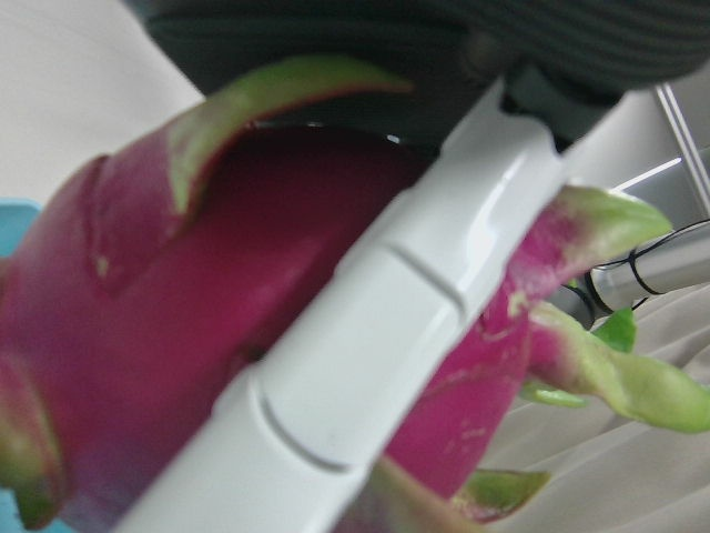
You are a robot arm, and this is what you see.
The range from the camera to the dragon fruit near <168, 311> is 8.6 cm.
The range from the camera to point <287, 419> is 6.5 cm.
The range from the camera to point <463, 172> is 7.5 cm.
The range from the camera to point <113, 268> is 9.1 cm.
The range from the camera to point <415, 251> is 7.1 cm.
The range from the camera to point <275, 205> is 9.1 cm.
